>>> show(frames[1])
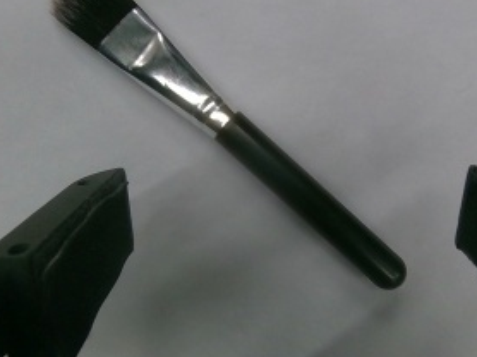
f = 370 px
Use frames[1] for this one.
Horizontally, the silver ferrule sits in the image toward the left.
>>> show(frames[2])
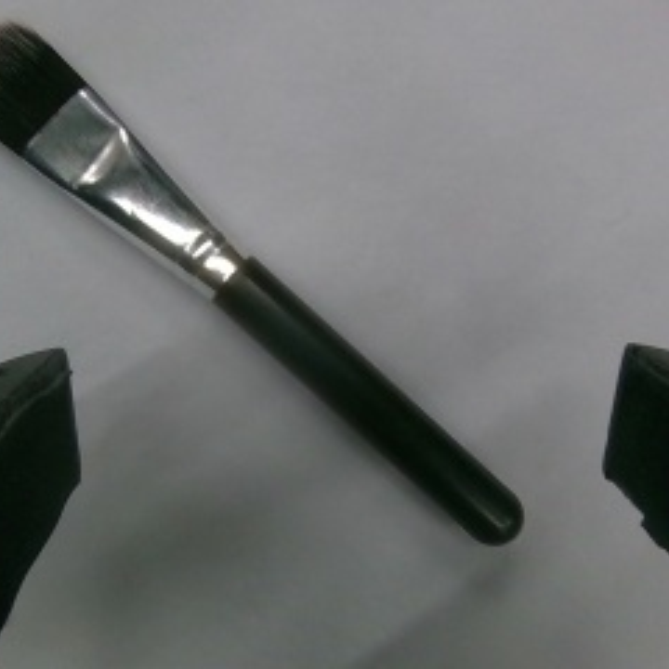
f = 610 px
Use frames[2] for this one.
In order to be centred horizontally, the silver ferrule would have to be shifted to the right.
